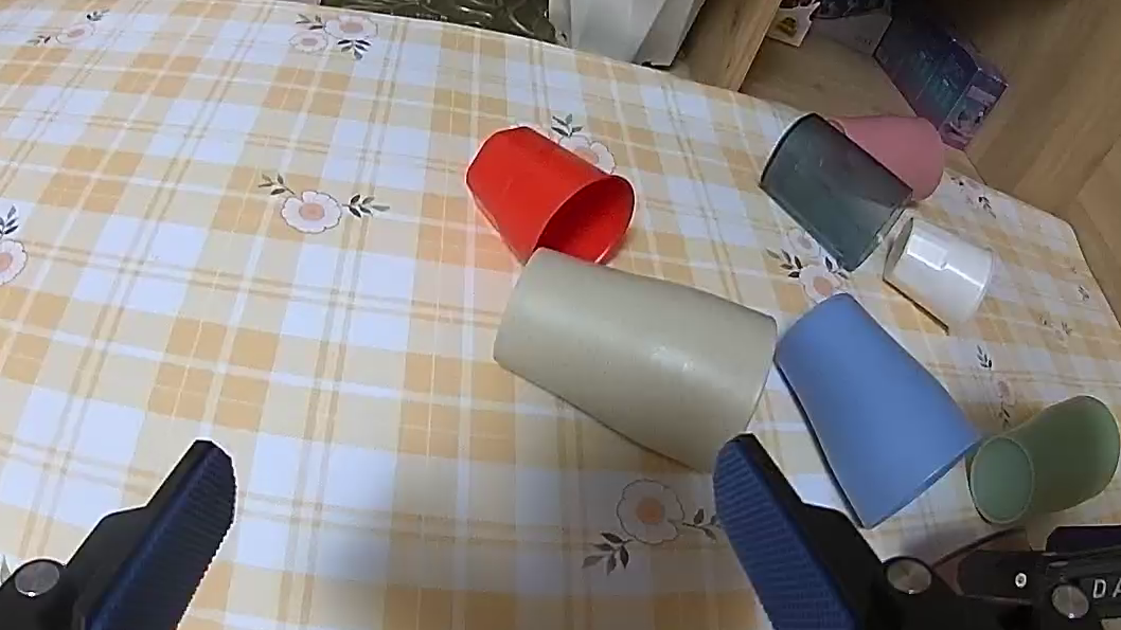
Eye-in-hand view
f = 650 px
**Question:** how far away is the red cup at (536, 192) from the camera in this shot
In cm, please. Leave out the unit.
**Answer:** 29.6

**Question:** I'm about to grab the beige cup at (665, 363). How wide is it, in cm? Leave out the unit.
**Answer:** 6.3

**Question:** Do you know how wide the red cup at (536, 192) is, in cm? Leave out the unit.
**Answer:** 5.6

